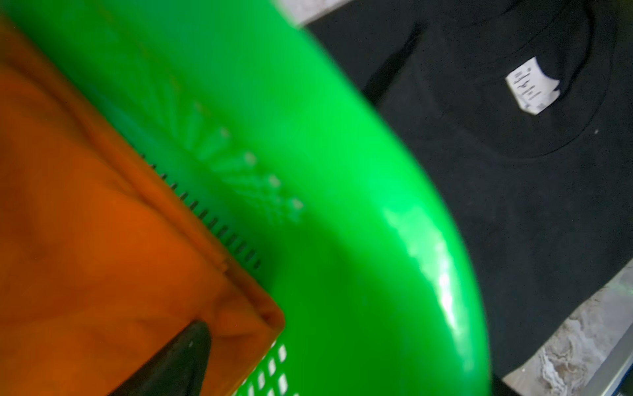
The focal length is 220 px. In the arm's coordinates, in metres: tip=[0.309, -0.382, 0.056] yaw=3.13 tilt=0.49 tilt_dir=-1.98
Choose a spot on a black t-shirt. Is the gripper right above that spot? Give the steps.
Black t-shirt: pixel (532, 178)
Where the gripper would land: (303, 301)
Gap right in the image ≈ 0.155 m
Gap up in the image ≈ 0.066 m
Image right, in the arm's axes = (cos(yaw), sin(yaw)) = (cos(3.13), sin(3.13)) = (-1.000, 0.012)
Image up, in the arm's axes = (-sin(yaw), cos(yaw)) = (-0.012, -1.000)
Move = gap right × image right + gap up × image up = 0.155 × (-1.000, 0.012) + 0.066 × (-0.012, -1.000) = (-0.156, -0.064) m
Goal = tip + move = (0.309, -0.382) + (-0.156, -0.064) = (0.153, -0.446) m
Distance to move = √((-0.156)² + (-0.064)²) = 0.169 m
Lined up (within 0.02 m)? 0.169 ≥ 0.02, so no
